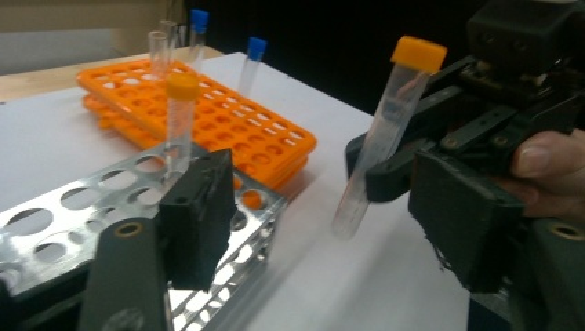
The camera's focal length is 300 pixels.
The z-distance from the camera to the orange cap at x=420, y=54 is 13.1cm.
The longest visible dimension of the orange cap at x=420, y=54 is 2.1cm.
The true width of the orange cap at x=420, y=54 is 1.2cm.
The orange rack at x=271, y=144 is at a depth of 29.7cm.
